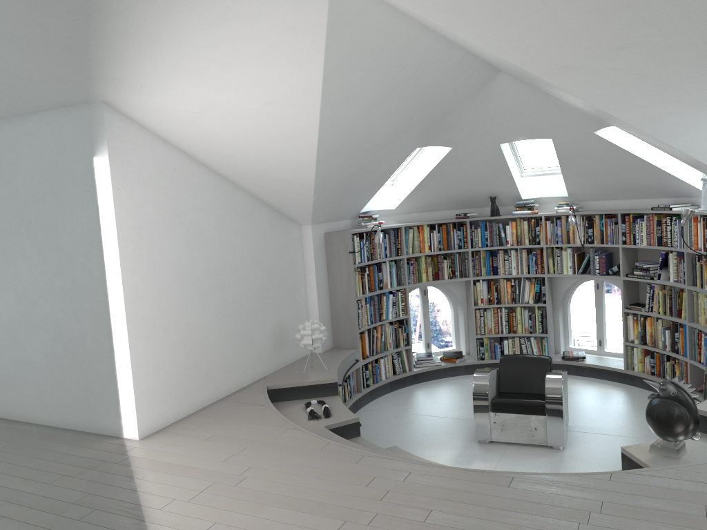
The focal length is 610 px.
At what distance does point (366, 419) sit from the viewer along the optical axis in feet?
22.1

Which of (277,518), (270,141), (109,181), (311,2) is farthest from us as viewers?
(270,141)

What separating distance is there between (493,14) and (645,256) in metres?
5.04

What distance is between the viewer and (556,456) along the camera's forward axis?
18.0 feet

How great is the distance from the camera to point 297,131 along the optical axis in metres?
4.67

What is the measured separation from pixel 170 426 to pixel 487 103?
14.3 feet

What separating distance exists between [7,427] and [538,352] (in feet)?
19.7

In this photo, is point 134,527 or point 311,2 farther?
point 134,527

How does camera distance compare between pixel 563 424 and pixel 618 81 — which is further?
pixel 563 424

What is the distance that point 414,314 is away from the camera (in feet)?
86.3

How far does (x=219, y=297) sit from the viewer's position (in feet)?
18.5

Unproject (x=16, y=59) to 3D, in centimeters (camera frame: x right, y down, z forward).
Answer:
(-226, -126, 411)

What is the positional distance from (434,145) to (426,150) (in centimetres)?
52

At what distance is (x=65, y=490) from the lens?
399cm

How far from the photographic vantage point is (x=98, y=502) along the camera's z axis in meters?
3.79

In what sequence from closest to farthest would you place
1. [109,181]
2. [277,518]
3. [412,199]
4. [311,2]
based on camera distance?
[311,2], [277,518], [109,181], [412,199]

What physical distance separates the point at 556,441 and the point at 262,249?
337cm

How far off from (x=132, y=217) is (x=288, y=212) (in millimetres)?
2057

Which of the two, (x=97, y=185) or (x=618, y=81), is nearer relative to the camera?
(x=618, y=81)

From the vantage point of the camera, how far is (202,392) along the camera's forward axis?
542cm

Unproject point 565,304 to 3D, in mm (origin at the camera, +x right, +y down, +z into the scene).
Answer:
(2828, 773, 8153)

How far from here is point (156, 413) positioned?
4.93 metres

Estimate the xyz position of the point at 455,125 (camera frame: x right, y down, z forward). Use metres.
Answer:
(1.09, -1.29, 6.56)
